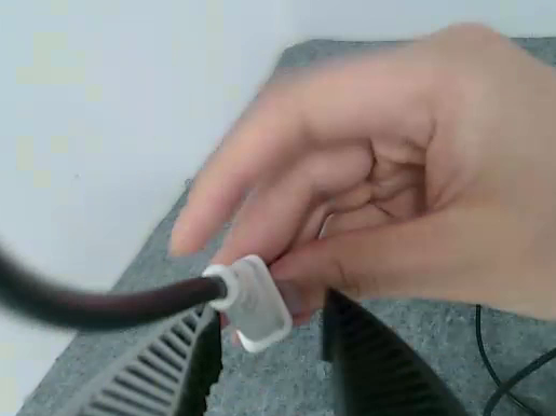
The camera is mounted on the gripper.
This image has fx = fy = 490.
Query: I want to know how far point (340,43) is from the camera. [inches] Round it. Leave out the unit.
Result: 29
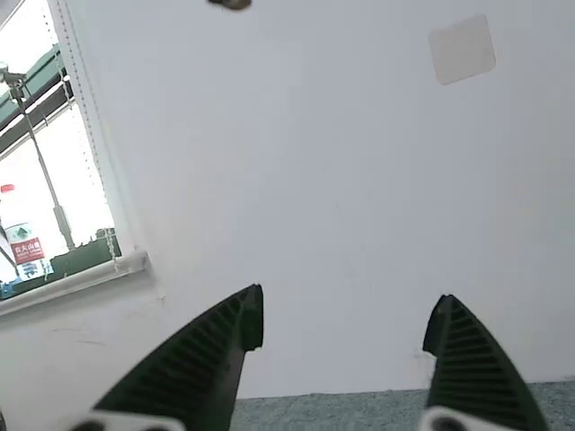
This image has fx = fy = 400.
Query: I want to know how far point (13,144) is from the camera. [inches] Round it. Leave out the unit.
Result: 35
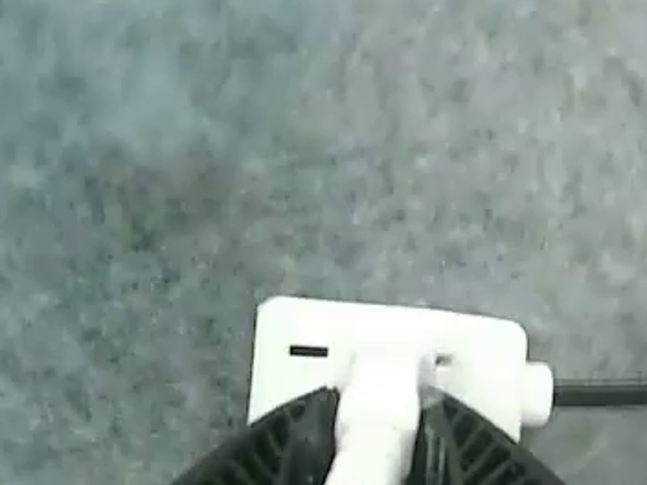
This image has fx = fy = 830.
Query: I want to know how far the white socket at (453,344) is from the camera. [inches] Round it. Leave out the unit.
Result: 6
